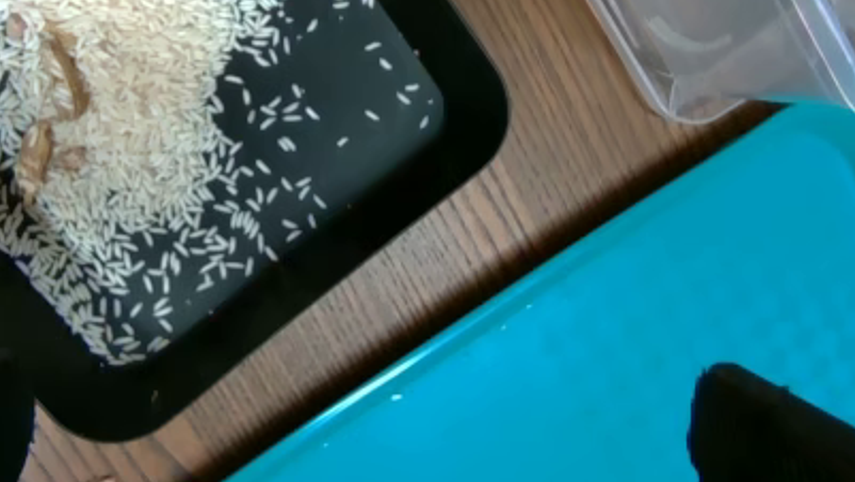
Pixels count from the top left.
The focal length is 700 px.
Input: Determine if the end effector, advanced 400 mm along its pointing direction, would still be short of the black tray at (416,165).
[A] No
[B] Yes
Output: [A]
Input: Left or right of the gripper: the black tray?
[A] left
[B] right
Output: [B]
